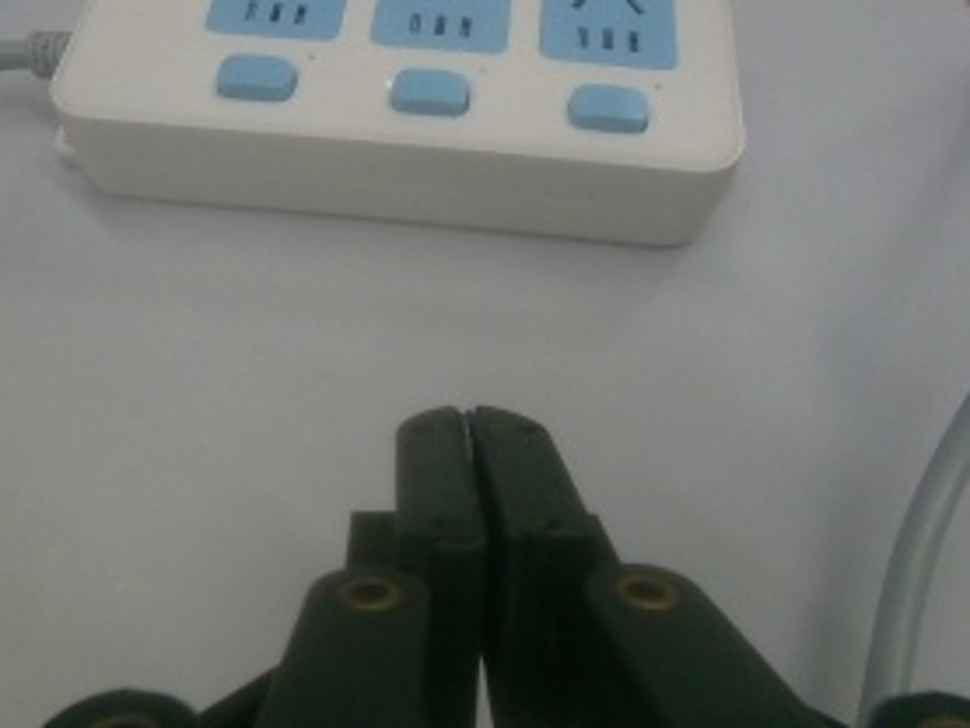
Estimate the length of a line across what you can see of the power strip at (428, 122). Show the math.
True span ≈ 16.1 cm
Opposite edges: (61, 122), (740, 122)
Span in the image = 740 − 61 = 679 px
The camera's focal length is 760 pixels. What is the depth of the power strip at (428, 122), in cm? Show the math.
Distance from the camera = focal length × true span / span in the image = 760 × 16.1 / 679 = 18.0 cm
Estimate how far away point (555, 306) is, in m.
0.190
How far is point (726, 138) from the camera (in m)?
0.177
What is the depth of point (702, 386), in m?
0.181
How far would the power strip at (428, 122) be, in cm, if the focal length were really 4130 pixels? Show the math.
Distance from the camera = focal length × true span / span in the image = 4130 × 16.1 / 679 = 97.9 cm
